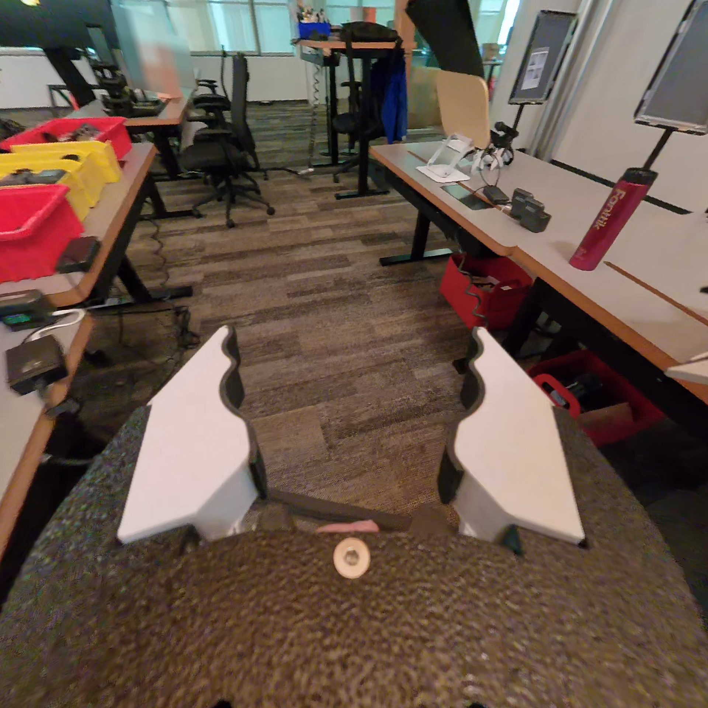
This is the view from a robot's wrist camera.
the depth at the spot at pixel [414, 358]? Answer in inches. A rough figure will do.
About 60 inches
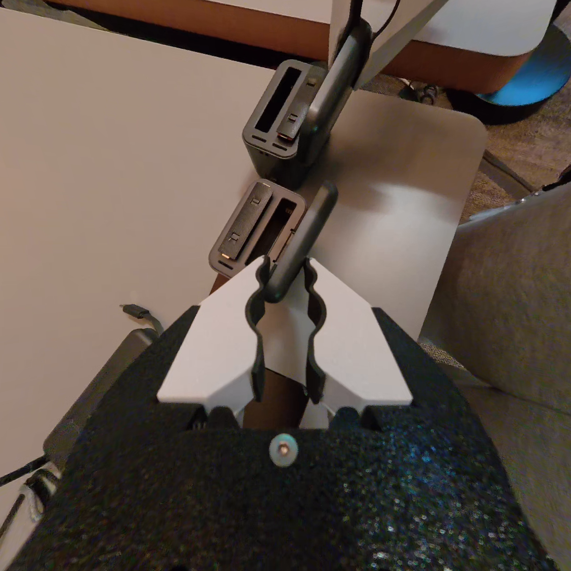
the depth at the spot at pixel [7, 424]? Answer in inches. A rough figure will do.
About 9 inches
